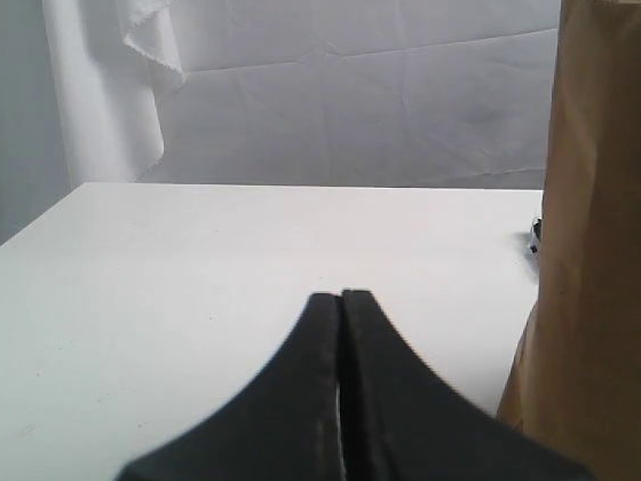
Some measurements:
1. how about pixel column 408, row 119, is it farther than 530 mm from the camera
yes
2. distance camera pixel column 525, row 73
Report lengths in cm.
I'd say 86 cm.
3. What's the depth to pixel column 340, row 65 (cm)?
The depth is 85 cm.
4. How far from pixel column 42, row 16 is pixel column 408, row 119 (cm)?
~54 cm
